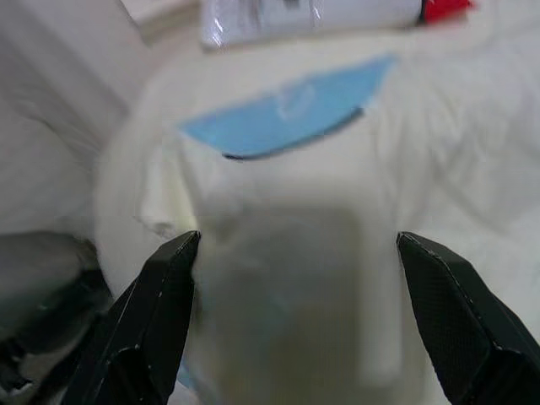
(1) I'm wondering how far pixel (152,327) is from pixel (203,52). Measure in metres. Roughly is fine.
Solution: ~0.17 m
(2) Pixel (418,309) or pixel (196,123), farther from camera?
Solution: Pixel (196,123)
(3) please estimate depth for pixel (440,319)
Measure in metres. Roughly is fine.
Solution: ~0.08 m
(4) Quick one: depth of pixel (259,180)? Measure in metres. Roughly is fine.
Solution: ~0.10 m
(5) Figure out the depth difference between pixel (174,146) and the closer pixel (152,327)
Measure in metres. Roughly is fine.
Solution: ~0.04 m
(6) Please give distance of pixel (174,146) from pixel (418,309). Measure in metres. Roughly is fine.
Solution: ~0.09 m
